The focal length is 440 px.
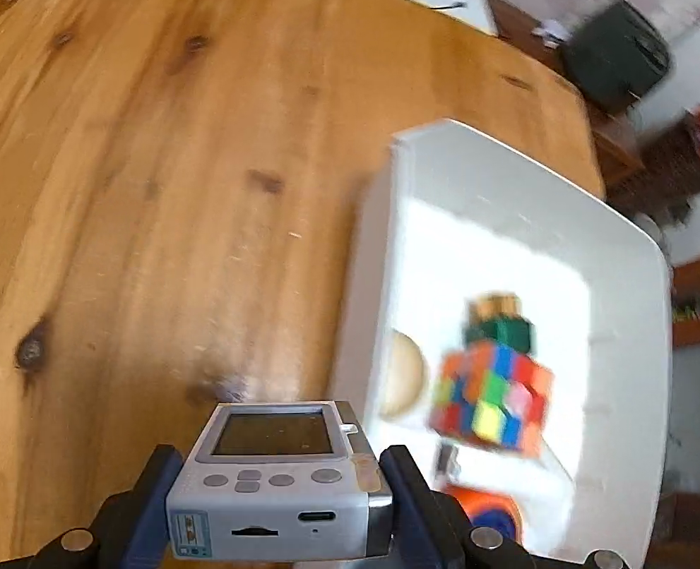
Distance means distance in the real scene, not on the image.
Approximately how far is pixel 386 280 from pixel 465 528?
13.1cm

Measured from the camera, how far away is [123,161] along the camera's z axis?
250mm

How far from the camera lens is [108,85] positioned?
26.1 centimetres

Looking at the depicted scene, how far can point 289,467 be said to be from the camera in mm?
103

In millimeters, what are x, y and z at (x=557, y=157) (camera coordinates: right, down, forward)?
(216, -134, 400)

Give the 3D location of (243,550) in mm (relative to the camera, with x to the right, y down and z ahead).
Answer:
(-23, 62, 85)

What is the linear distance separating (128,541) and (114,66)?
329 millimetres

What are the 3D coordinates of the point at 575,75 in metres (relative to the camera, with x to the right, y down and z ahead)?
(0.641, -0.592, 0.990)

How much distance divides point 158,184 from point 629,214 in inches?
59.47

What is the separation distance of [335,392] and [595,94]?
1.180 metres

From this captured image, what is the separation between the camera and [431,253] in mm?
308

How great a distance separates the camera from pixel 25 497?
0.174 metres

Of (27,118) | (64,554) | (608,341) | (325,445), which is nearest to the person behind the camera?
(64,554)

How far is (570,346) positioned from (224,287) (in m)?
0.280

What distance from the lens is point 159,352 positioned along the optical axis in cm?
22.6

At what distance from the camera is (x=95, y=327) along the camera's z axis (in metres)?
0.217

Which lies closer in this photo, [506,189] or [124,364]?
[124,364]

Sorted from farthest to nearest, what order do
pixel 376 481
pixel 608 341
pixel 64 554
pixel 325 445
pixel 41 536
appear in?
pixel 608 341 → pixel 41 536 → pixel 325 445 → pixel 376 481 → pixel 64 554

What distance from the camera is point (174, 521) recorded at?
0.267 ft

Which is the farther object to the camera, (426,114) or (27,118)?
(426,114)

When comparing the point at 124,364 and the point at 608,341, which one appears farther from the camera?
the point at 608,341

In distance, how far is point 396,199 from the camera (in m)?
0.207

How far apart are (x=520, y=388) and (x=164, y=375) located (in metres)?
0.208
